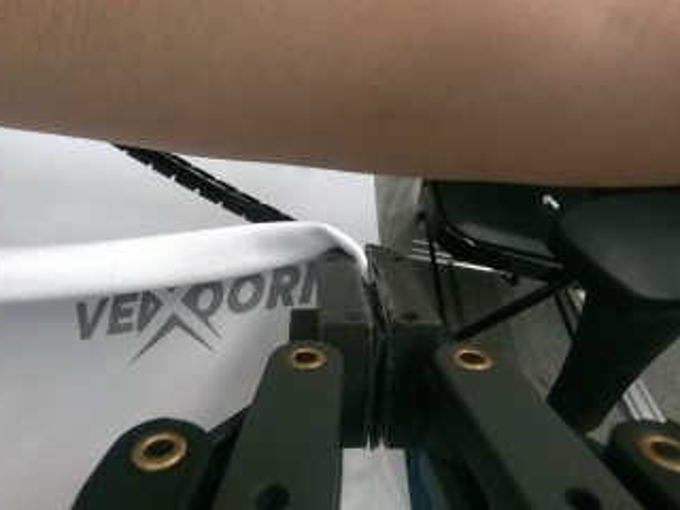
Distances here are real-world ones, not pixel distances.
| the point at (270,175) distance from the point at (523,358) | 0.989 meters |
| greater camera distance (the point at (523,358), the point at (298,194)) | the point at (523,358) |
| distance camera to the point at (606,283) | 0.272 meters |
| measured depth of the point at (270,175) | 0.341 meters |
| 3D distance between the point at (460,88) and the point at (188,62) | 0.088 meters |
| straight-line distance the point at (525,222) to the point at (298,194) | 0.603 meters |
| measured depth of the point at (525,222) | 0.820 meters |
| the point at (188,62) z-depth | 0.140 meters |
